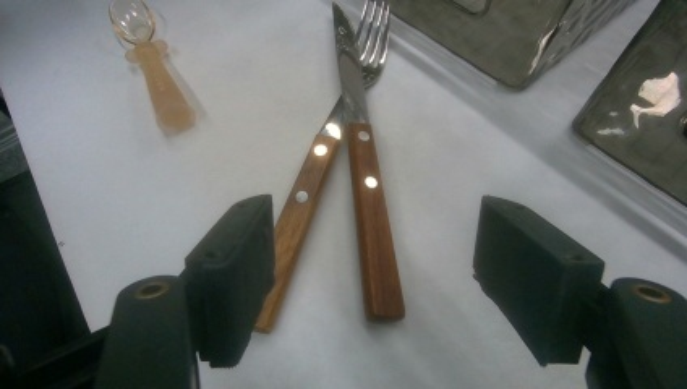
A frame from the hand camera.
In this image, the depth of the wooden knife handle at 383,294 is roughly 14.2 centimetres.
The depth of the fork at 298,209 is 16.2 centimetres.
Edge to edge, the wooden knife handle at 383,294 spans 1.4 centimetres.
